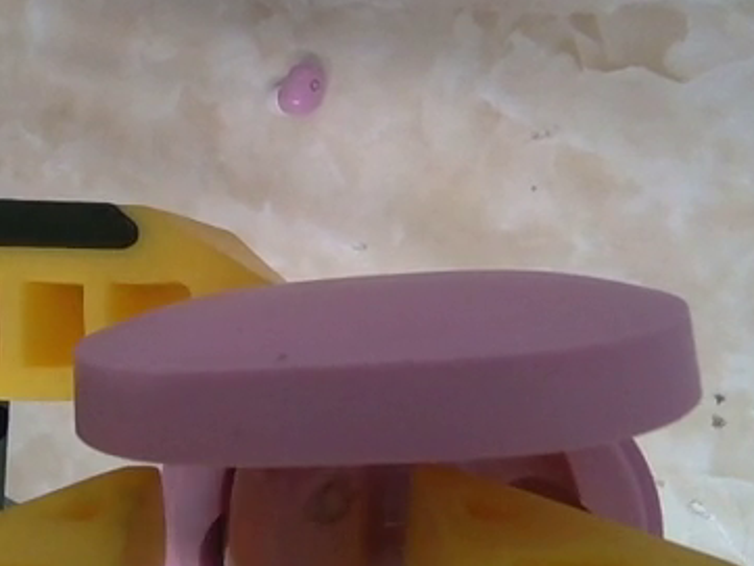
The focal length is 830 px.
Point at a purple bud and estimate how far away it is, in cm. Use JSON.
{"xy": [301, 86], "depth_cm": 33.5}
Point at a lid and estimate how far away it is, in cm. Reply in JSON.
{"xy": [385, 364], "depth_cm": 6.3}
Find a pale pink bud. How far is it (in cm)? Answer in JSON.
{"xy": [285, 539], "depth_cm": 9.0}
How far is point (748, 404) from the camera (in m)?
0.280
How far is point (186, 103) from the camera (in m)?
0.371
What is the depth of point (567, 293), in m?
0.083
